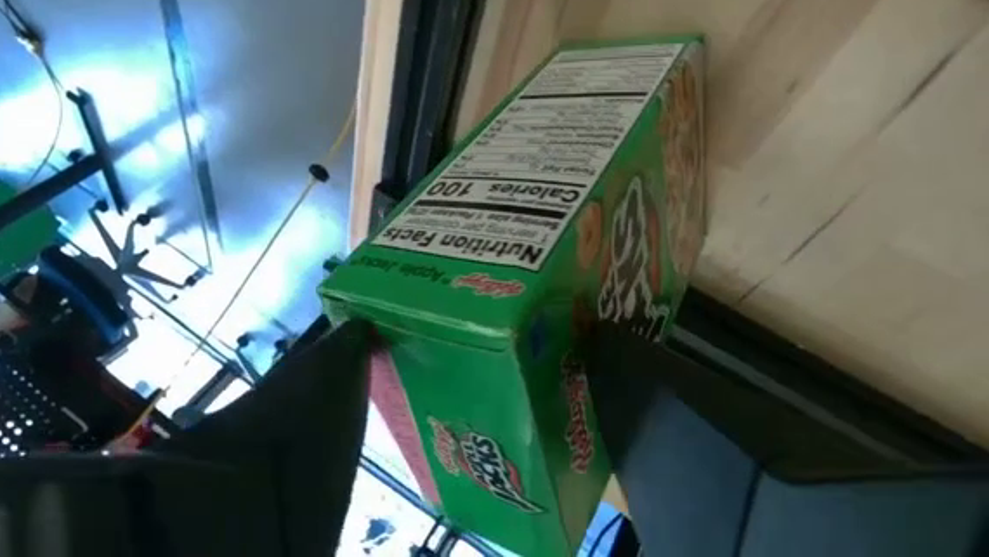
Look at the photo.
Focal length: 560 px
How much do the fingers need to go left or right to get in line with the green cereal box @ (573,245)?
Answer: right by 1.3 cm
